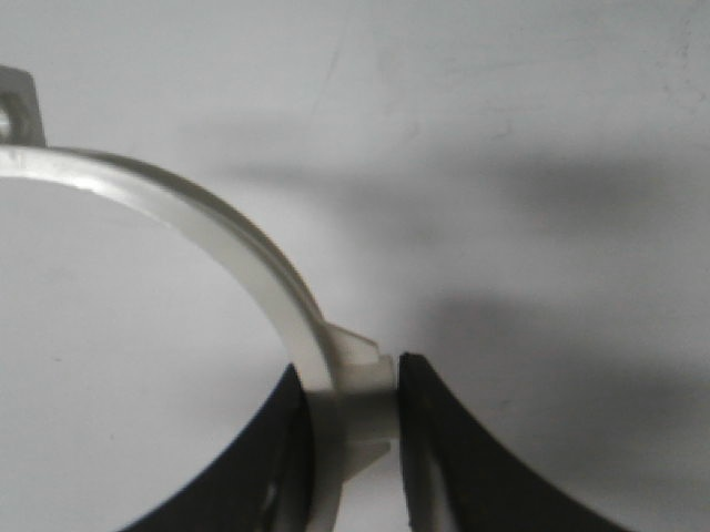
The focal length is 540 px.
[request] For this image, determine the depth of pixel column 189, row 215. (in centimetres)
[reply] Pixel column 189, row 215 sits about 10.0 centimetres away.
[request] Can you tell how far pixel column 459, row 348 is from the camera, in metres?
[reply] Around 0.188 metres.
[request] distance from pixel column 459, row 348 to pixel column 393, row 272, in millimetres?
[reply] ~35 millimetres
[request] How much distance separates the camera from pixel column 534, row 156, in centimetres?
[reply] Approximately 18.2 centimetres.
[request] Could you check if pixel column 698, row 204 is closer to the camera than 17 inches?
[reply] yes
